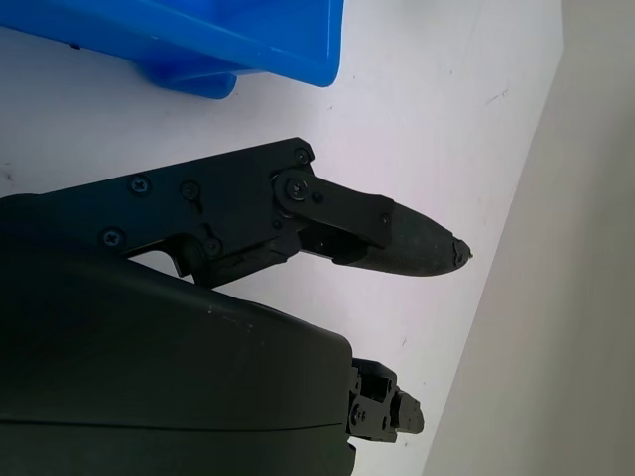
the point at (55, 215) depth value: 6 cm
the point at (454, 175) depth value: 45 cm
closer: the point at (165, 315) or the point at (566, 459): the point at (165, 315)
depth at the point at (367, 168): 31 cm
